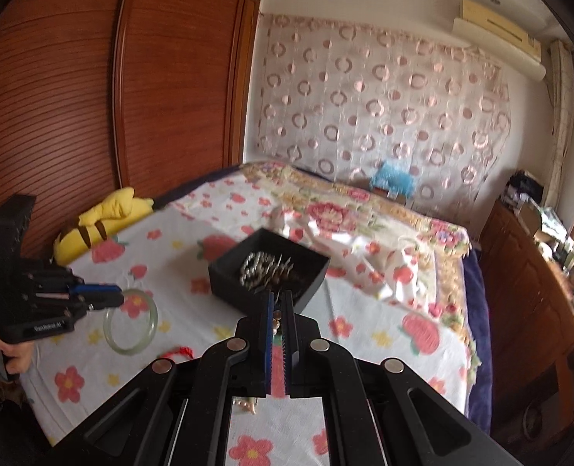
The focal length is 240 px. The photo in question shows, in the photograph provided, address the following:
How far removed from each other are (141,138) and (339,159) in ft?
5.481

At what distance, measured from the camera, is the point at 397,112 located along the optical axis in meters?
1.625

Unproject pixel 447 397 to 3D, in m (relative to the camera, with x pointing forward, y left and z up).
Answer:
(0.213, -0.229, -0.226)

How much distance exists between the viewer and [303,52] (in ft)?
5.464

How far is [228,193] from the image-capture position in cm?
109.0

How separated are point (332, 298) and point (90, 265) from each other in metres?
0.438

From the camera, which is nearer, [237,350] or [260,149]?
[237,350]

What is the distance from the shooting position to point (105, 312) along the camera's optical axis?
0.260 metres

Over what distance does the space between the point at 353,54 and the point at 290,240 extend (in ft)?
6.445

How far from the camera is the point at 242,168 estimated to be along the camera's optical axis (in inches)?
53.64

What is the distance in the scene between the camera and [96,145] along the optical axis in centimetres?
64.5

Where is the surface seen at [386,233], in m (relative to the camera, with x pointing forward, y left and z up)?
(1.089, -0.485, -0.003)

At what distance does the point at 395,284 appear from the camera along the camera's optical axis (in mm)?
685

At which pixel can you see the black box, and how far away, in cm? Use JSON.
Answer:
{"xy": [236, 284], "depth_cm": 28.6}

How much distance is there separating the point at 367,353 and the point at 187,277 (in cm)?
29.3

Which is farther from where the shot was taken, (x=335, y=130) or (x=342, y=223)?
(x=335, y=130)

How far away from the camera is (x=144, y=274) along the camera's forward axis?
0.340 m

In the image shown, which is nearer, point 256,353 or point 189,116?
point 256,353
